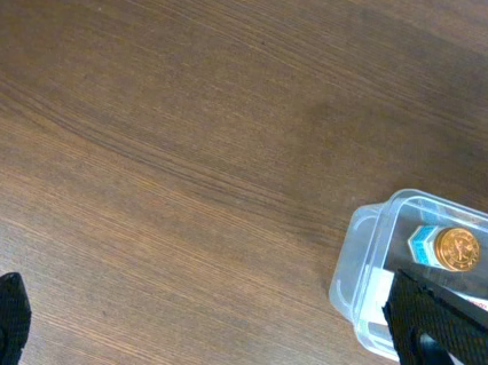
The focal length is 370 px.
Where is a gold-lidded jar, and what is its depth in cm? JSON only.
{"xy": [456, 243], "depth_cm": 34.0}
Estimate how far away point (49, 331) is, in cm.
36.8
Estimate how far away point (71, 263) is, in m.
0.378
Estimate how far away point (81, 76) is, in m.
0.406
